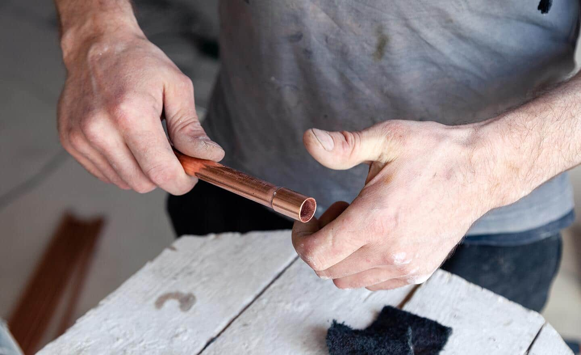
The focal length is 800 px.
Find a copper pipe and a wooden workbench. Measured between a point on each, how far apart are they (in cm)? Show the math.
Copper pipe: pixel (250, 188), depth ~ 62.3 cm
Wooden workbench: pixel (283, 308), depth ~ 67.5 cm
Difference in the image plane ~ 10.5 cm
Depth difference = 67.5 - 62.3 = 5.2 cm
Total distance = sqrt(difference in the image plane**2 + depth difference**2) = sqrt(10.5**2 + 5.2**2) = 11.7 cm
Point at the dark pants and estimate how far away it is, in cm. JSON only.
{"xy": [467, 259], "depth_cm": 81.9}
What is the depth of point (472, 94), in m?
0.74
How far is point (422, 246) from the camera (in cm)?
61.5
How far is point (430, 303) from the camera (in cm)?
68.2
